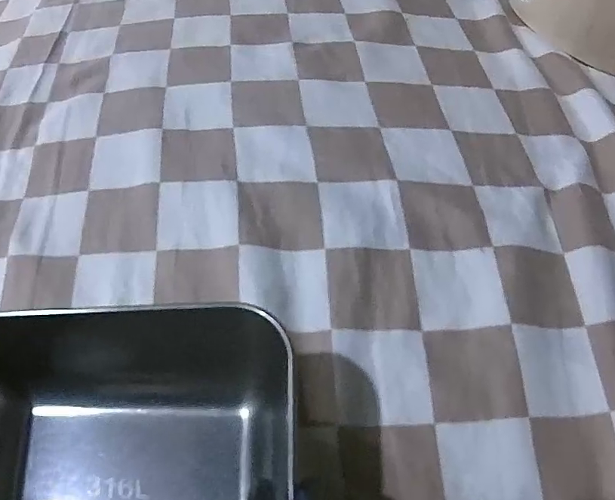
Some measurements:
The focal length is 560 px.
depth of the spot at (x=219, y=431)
0.181m
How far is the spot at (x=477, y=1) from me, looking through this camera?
0.380m
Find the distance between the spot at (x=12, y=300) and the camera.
0.241m
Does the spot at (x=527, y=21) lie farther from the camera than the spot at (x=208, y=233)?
yes
